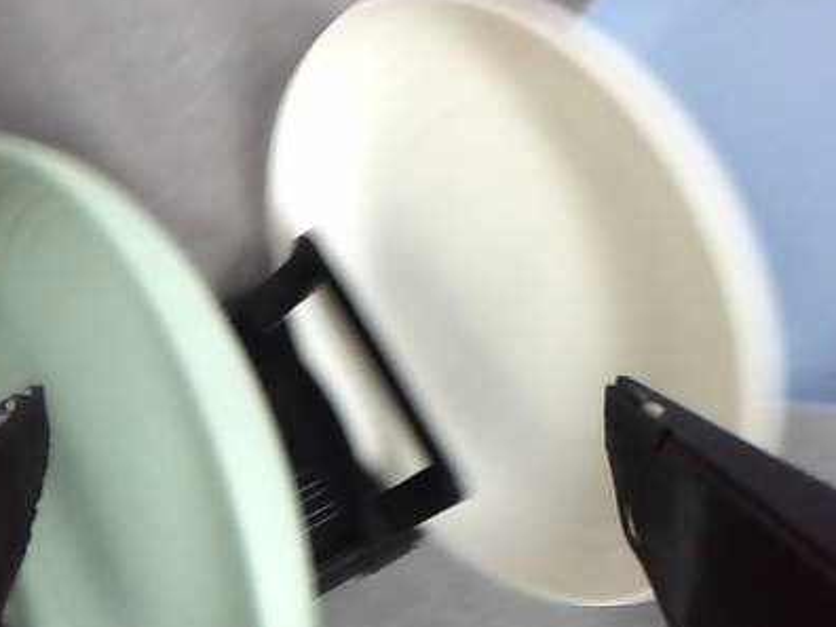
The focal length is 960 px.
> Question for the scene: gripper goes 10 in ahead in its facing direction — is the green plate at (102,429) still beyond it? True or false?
False
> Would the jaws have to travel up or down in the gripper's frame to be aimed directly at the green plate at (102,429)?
Down
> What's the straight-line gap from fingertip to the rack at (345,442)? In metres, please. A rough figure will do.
Approximately 0.22 m
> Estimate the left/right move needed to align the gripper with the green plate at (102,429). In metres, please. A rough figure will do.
Left by 0.06 m
